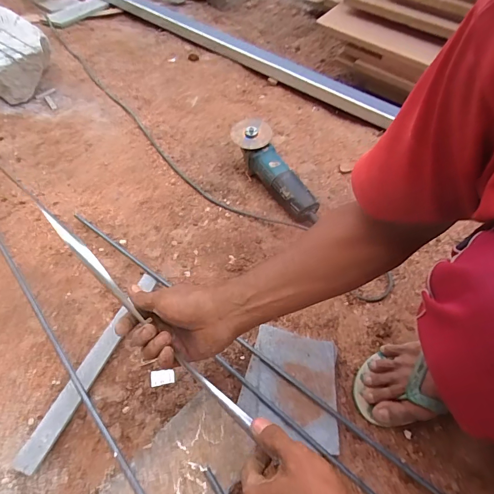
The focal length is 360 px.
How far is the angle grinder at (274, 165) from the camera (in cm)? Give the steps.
Opposite edges: (243, 119), (310, 224)
Physical span: about 27.2 cm
Apparent span = sqrt((310 - 243)^2 + (224 - 119)^2) = 125 px
Distance = focal length * physical span / apparent span = 360 * 27.2 / 125 = 78.3 cm
